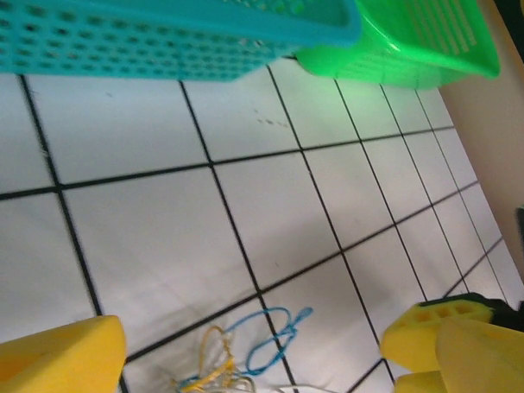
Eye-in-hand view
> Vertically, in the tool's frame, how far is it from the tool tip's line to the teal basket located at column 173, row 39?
7.3 centimetres up
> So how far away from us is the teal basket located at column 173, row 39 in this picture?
17.9 centimetres
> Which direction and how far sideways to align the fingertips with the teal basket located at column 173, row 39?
5.5 centimetres left
